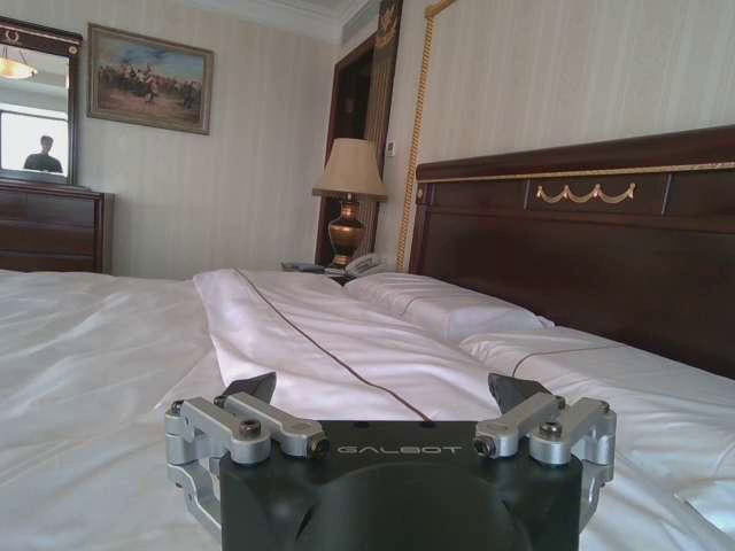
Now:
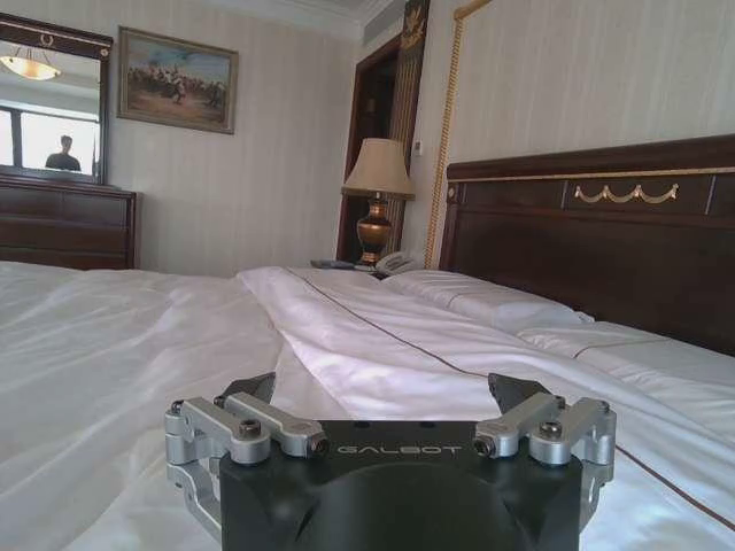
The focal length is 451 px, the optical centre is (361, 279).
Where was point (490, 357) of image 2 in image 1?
[402, 368]
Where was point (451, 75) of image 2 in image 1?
[423, 73]
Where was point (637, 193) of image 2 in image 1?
[596, 193]
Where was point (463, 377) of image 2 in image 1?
[366, 389]
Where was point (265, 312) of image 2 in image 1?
[203, 317]
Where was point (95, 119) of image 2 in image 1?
[67, 119]
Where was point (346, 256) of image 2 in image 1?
[323, 258]
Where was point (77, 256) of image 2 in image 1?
[42, 258]
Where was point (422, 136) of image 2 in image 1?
[394, 136]
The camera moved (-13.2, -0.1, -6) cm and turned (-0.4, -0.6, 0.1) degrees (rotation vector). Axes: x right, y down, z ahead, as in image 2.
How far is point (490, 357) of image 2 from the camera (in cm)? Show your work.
Match in image 1: (402, 368)
Lens distortion: small
Without the rotation = (402, 368) rotated by (0.4, 0.6, -0.1) degrees = (407, 365)
Parallax in x = 407 - 490 = -83 px
Pixels from centre = 407 - 361 = 46 px
Depth = (focal length × move right - pixels from centre × move ahead) / parallax = (451 × (-13.2) - 46 × (-6)) / (-83) = (-5953.2 - (-276)) / (-83) = -5677.2 / (-83) = 68.4 cm
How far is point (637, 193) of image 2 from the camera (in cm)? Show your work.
Match in image 1: (596, 193)
Lens distortion: small
Without the rotation = (596, 193) rotated by (0.4, 0.6, -0.1) degrees = (602, 189)
Parallax in x = 602 - 637 = -35 px
Pixels from centre = 602 - 361 = 241 px
Depth = (focal length × move right - pixels from centre × move ahead) / parallax = (451 × (-13.2) - 241 × (-6)) / (-35) = (-5953.2 - (-1446)) / (-35) = -4507.2 / (-35) = 128.8 cm
